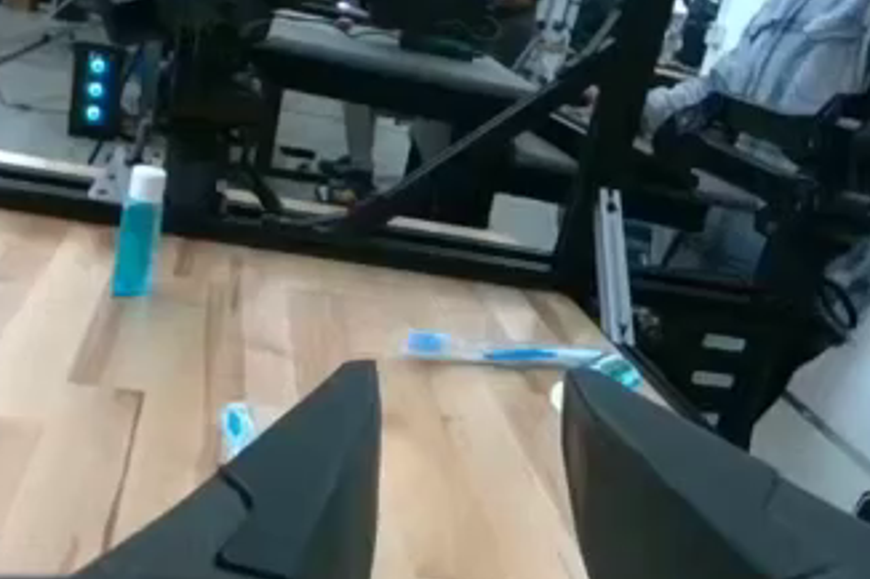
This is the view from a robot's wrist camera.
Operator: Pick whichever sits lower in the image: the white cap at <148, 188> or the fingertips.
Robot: the fingertips
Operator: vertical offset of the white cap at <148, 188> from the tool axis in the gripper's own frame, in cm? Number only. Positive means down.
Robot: 7.7
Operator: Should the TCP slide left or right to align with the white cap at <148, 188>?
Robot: left
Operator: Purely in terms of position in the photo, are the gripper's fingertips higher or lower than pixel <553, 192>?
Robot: lower
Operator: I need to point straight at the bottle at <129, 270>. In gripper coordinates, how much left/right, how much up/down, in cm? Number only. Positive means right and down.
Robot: -16.2, 12.3
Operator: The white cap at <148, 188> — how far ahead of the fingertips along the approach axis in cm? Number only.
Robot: 37.3
